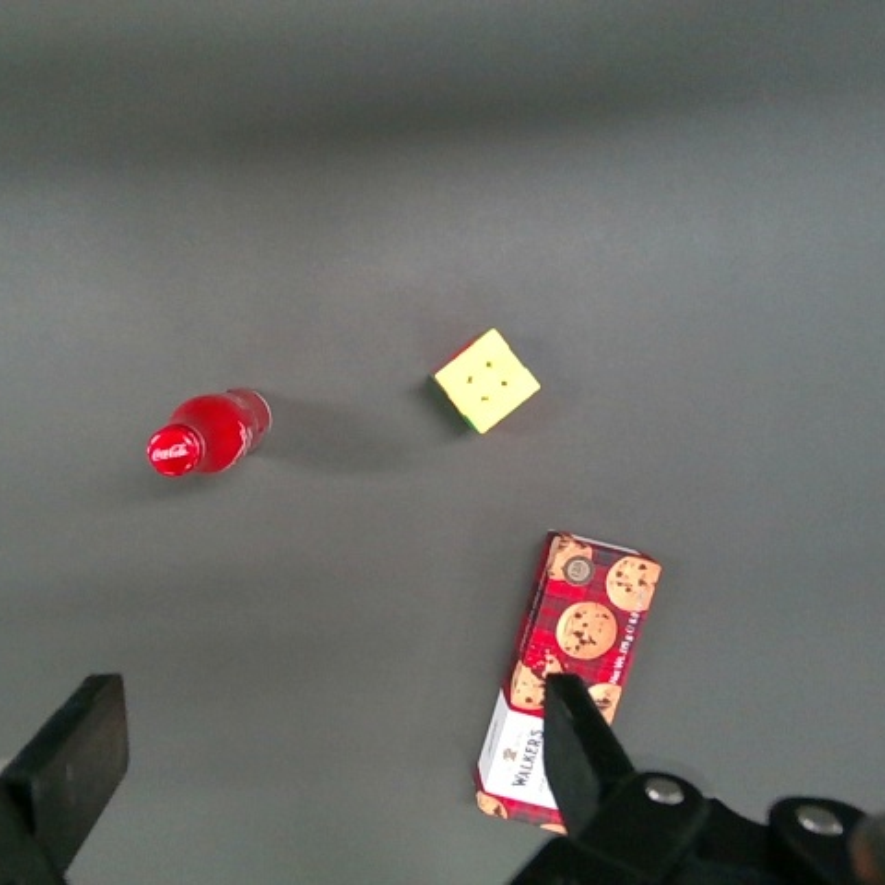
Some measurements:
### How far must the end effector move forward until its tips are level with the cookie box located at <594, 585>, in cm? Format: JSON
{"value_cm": 38.9}

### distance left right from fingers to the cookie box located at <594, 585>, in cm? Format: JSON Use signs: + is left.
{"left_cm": -18.1}

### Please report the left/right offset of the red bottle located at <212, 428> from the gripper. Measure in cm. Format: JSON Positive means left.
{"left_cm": 9.0}

